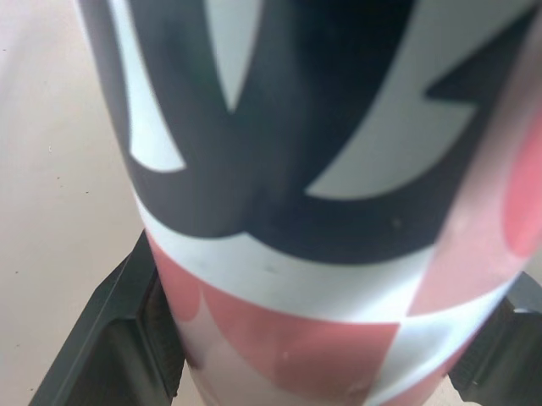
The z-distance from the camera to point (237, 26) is 36 mm.
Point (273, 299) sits 53 mm from the camera.
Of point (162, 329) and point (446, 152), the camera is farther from point (162, 329).
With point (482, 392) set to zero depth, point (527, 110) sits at -25 mm.
